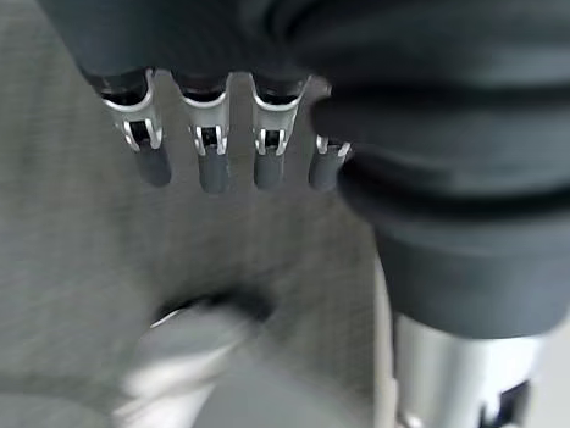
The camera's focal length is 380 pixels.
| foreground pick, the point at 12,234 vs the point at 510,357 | The point at 510,357 |
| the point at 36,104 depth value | 23.3 inches |
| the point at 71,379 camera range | 19.8 inches |
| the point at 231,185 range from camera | 26.5 inches |
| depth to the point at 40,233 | 21.4 inches |
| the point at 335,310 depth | 26.7 inches |
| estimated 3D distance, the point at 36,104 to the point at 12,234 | 8.1 inches |
